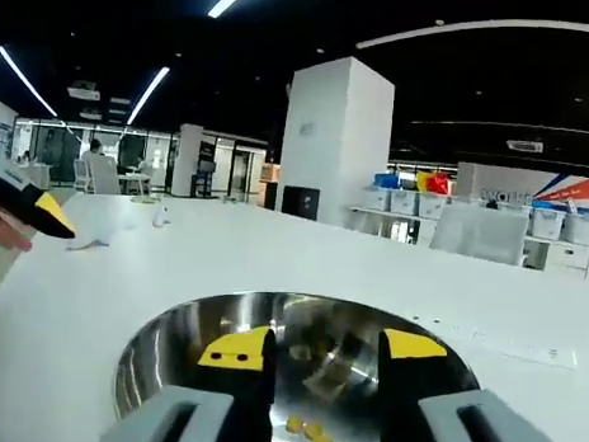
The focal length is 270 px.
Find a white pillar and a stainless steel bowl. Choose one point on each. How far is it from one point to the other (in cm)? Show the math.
White pillar: at (342, 103), depth ~ 289.0 cm
Stainless steel bowl: at (324, 335), depth ~ 18.6 cm
Gap across the image ~ 124.6 cm
Depth gap = 289.0 - 18.6 = 270.4 cm
Straight-line distance = sqrt(gap across the image**2 + depth gap**2) = sqrt(124.6**2 + 270.4**2) = 297.7 cm
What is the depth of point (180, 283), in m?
0.381
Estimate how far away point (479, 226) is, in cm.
110.8
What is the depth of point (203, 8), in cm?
212.4
